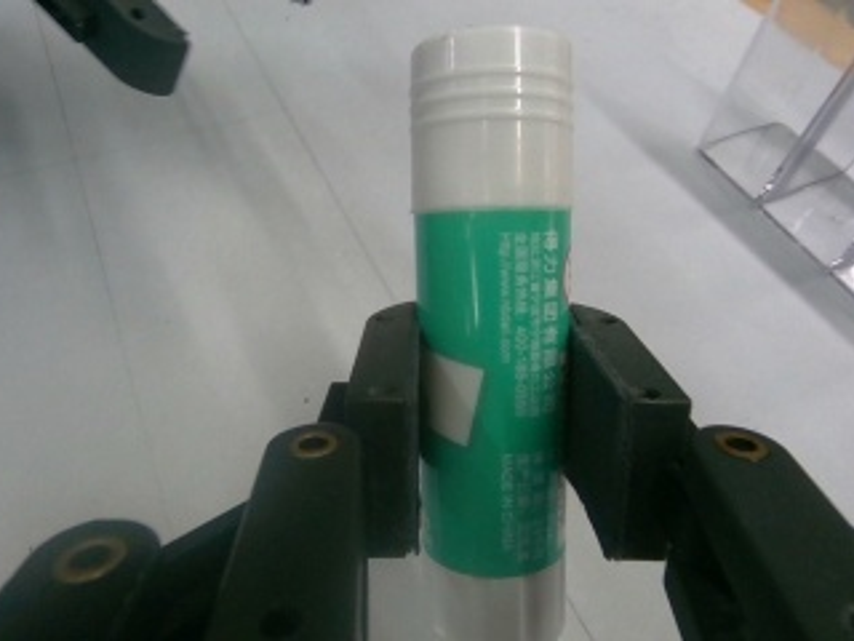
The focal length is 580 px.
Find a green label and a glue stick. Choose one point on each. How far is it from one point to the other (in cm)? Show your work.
Green label: pixel (492, 255), depth ≈ 8.7 cm
Glue stick: pixel (492, 116), depth ≈ 8.5 cm
Gap across the image ≈ 2.0 cm
Depth gap = 8.7 - 8.5 = 0.2 cm
Straight-line distance = √(gap across the image² + depth gap²) = √(2.0² + 0.2²) = 2.0 cm
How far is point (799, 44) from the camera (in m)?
0.215
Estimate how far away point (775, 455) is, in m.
0.069
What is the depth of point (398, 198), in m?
0.244
